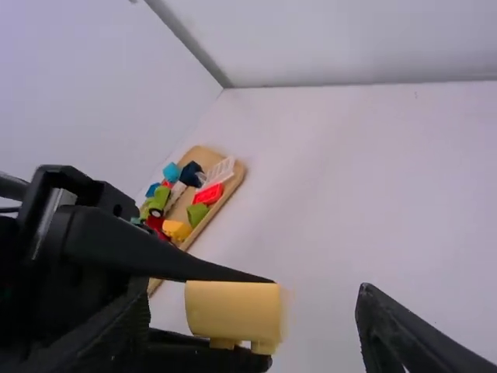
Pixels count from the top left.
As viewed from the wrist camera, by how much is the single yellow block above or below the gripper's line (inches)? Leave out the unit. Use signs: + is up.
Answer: -0.3
